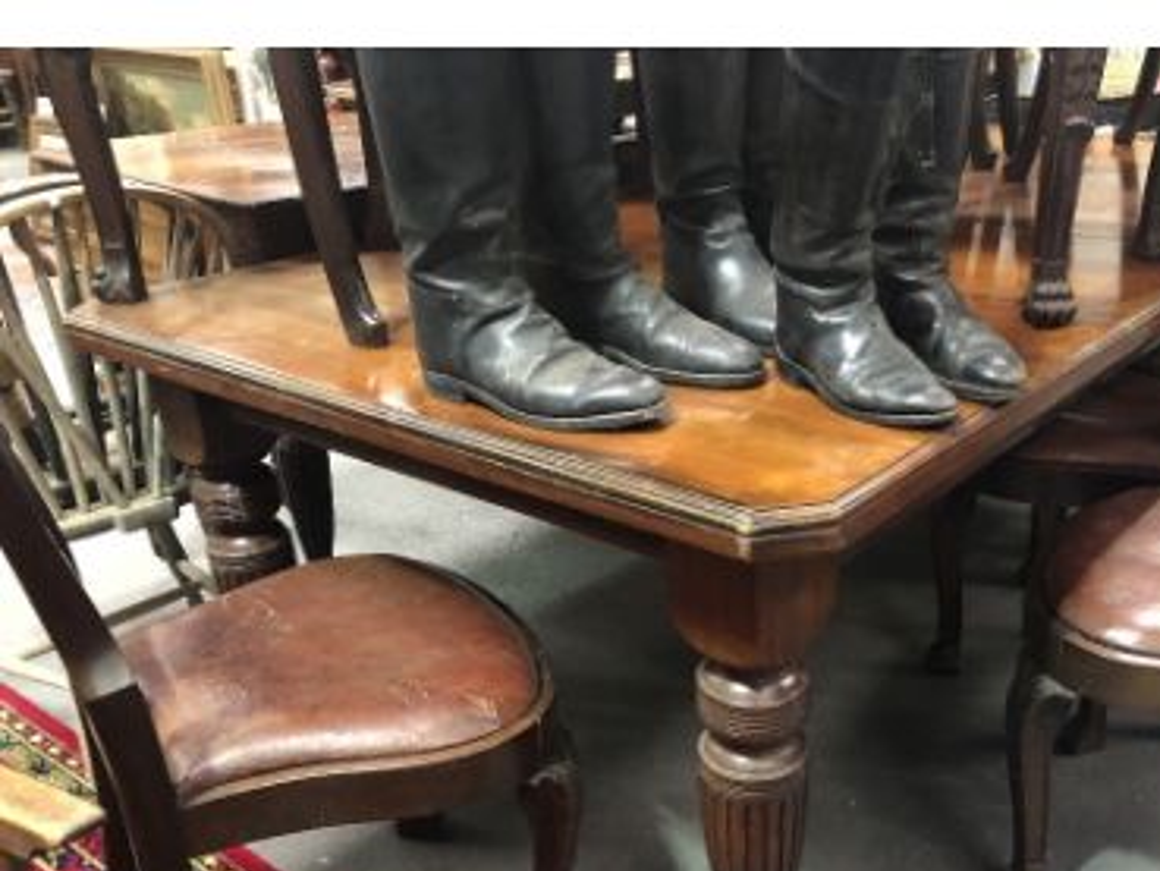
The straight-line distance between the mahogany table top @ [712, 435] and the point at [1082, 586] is 0.53 m.
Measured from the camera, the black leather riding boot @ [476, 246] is 1.67 m away.
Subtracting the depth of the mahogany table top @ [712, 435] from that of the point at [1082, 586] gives 0.28 m.
